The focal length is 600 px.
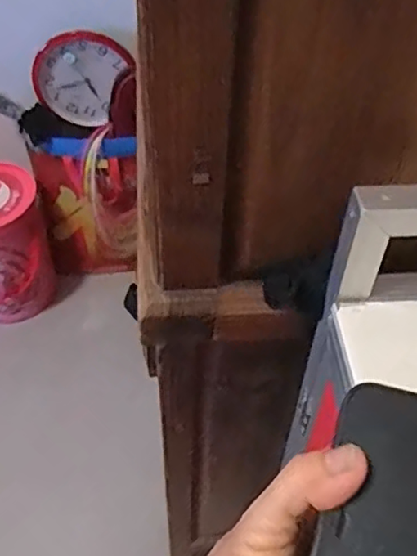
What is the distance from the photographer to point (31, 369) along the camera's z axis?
1.779 meters

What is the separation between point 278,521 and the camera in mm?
251

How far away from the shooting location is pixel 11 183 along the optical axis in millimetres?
1535

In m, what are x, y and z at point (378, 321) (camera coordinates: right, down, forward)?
(0.122, 0.032, 0.438)

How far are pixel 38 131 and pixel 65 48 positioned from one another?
0.701ft

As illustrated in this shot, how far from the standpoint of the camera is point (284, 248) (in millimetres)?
490

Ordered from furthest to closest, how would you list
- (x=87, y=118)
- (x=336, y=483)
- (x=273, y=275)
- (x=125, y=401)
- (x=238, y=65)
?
(x=125, y=401) > (x=87, y=118) > (x=273, y=275) > (x=238, y=65) > (x=336, y=483)

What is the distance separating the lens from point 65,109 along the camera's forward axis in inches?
58.31

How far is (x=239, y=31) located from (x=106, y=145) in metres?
1.160

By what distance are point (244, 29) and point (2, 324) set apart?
1510 mm

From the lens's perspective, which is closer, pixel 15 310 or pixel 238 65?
pixel 238 65

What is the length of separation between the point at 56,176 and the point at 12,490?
3.312 feet

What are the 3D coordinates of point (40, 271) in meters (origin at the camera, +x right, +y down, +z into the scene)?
(-0.442, -0.018, 1.563)

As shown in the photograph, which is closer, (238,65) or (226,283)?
(238,65)

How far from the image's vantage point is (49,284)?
1.662 metres

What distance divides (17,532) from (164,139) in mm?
1802

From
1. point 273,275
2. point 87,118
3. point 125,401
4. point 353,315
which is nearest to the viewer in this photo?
point 353,315

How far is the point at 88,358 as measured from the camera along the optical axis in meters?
1.777

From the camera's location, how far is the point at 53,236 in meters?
1.617

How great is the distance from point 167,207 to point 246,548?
0.852 feet

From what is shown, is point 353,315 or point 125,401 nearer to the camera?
point 353,315

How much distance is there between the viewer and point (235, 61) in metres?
0.362

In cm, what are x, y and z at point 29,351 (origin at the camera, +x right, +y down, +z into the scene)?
(-52.8, 21.8, 175.7)
